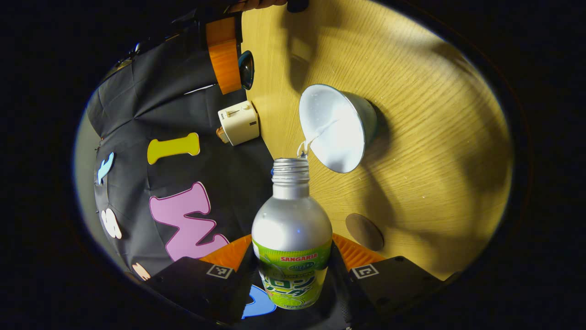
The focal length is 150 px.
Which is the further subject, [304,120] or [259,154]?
[259,154]

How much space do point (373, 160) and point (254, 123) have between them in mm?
580

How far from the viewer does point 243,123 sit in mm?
579

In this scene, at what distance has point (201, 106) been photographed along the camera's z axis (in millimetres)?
636

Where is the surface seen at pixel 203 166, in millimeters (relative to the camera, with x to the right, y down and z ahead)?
(-412, -9, 582)

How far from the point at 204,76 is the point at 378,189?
0.893 m

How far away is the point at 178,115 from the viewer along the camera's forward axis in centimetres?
61.1

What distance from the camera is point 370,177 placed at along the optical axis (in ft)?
0.513

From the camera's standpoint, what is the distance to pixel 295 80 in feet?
0.661

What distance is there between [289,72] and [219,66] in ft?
0.464

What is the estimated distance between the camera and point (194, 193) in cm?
50.8

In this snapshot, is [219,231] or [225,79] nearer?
[225,79]

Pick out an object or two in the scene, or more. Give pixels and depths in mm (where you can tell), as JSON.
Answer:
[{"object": "teacup", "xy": [336, 128]}, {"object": "round brown coaster", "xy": [364, 232]}, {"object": "water bottle", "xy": [292, 238]}, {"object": "lid", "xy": [246, 70], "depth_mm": 128}]

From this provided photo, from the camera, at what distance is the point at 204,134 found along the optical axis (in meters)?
0.651

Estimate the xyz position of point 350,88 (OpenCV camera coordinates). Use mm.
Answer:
(58, -90, 118)

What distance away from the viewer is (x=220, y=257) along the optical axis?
76 mm

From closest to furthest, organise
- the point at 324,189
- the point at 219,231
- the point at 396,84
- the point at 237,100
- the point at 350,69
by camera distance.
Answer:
the point at 396,84, the point at 350,69, the point at 324,189, the point at 219,231, the point at 237,100

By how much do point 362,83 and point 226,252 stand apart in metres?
0.197
